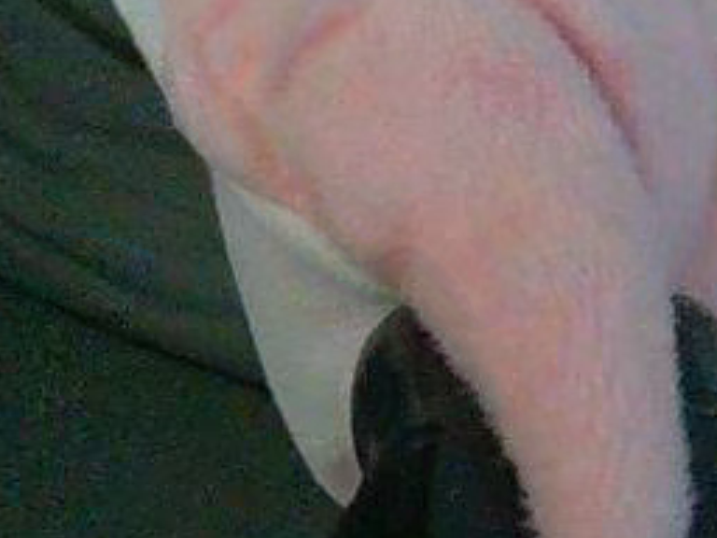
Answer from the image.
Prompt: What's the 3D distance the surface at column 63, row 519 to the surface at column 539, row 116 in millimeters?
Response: Estimated: 450 mm.

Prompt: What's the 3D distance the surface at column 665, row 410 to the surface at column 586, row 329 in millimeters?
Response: Estimated: 7 mm.

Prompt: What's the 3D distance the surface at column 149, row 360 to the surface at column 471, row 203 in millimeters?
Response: Estimated: 515 mm.

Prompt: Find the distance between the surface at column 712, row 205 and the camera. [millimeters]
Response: Estimated at 112 mm.

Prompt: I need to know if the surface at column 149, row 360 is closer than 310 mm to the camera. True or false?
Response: false

